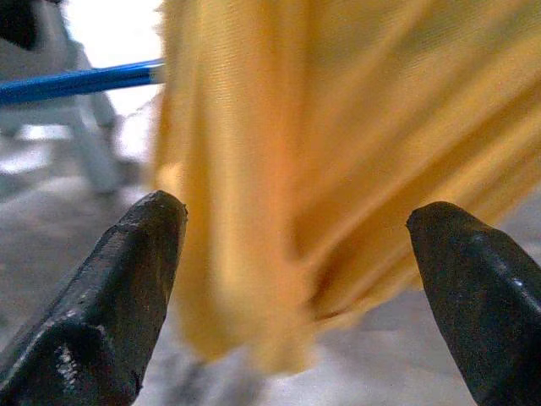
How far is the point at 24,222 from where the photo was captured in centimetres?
85.5

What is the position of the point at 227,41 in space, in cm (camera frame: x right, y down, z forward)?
(-1.2, -4.4, 9.5)

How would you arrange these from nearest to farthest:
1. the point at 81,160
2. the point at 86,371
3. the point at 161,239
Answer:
the point at 86,371 → the point at 161,239 → the point at 81,160

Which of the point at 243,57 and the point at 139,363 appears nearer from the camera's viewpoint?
the point at 139,363

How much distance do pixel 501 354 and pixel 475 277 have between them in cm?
1.4

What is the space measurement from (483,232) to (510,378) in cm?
2.7

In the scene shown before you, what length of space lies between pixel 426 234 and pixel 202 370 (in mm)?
758

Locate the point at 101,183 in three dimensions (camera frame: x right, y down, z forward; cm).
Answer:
(-45.3, -4.5, 92.6)

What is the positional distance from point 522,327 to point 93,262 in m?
0.08

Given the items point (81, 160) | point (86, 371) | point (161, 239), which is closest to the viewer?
point (86, 371)

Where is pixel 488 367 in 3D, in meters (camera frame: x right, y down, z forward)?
(0.042, 0.032, 0.066)

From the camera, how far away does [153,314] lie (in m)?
0.07

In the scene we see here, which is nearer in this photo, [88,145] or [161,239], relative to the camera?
[161,239]

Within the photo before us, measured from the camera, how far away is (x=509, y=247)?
0.228ft

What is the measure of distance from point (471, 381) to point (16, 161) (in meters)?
1.11

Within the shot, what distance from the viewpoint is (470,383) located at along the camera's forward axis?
0.248 ft

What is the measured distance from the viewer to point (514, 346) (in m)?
0.06

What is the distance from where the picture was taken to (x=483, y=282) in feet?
0.22

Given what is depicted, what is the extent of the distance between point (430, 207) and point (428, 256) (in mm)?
13

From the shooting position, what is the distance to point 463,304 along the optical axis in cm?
7.5

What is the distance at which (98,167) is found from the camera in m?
0.92

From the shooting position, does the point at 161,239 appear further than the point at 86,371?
Yes

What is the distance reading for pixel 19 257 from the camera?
82.6 cm
